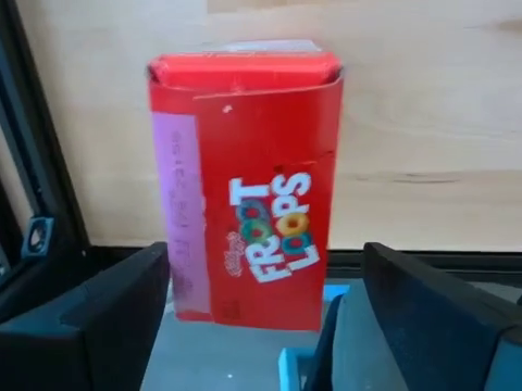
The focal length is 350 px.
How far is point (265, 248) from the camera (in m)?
0.085
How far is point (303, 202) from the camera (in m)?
0.079
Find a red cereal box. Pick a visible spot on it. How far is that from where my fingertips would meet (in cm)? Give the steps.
Where the fingertips would meet: pixel (272, 260), depth ≈ 11.0 cm
Red cereal box: pixel (245, 98), depth ≈ 7.0 cm
Forward = object depth − fingertip depth = 7.0 − 11.0 = -4.0 cm
Right of the fingertips ≈ -0.9 cm
Down from the fingertips ≈ -3.9 cm
Total distance = √(forward² + right² + down²) = √((-4.0)² + (-0.9)² + (-3.9)²) = 5.7 cm
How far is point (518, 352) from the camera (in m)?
0.055
